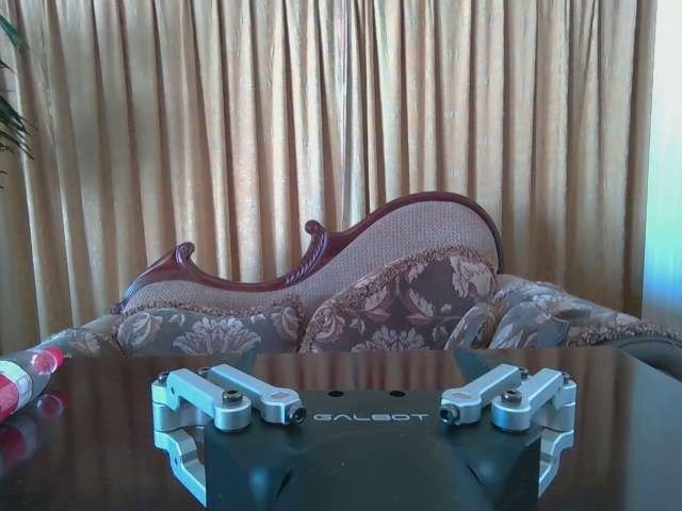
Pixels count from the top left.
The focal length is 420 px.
(1) From where the camera stands, is point column 304, row 372 or point column 606, row 287 closer?
Solution: point column 304, row 372
(2) What's the depth to point column 635, row 59? I need it in metres. Roughly is fine.
Solution: 2.2 m
(3) From where this photo was taken, how far away is point column 287, row 32? I need it in metres. Roughly is fine.
Solution: 2.2 m
(4) what depth is point column 535, row 177 at
I need it in metres. Roughly is fine.
Solution: 2.3 m
(5) Camera-to-point column 339, row 161 range? I need it in metres. Roughly is fine.
Solution: 2.3 m
